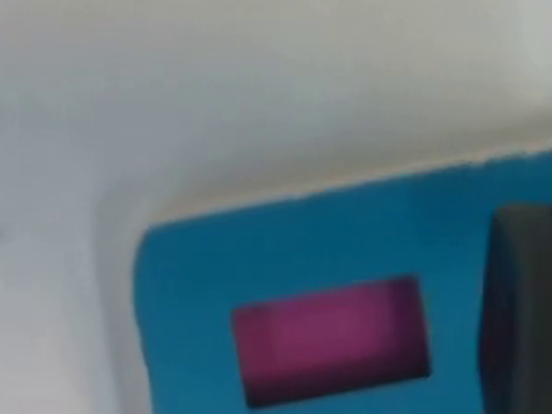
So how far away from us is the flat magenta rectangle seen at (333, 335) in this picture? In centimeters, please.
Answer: It's about 13.1 centimeters away.
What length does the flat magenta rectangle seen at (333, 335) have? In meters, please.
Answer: Roughly 0.023 meters.
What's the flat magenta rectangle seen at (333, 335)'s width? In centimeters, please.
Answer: Maybe 1.2 centimeters.
